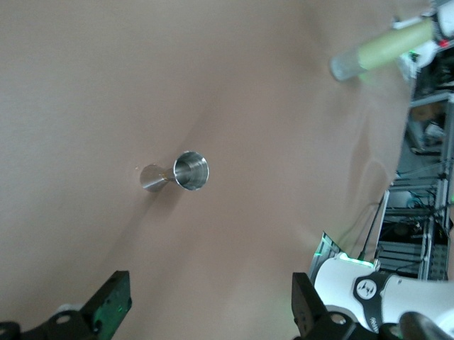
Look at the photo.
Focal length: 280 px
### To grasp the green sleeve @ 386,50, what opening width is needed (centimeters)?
6.0

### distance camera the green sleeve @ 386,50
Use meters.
0.650

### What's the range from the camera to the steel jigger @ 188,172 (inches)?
14.0

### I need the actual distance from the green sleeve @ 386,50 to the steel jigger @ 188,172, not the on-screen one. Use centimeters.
59.7

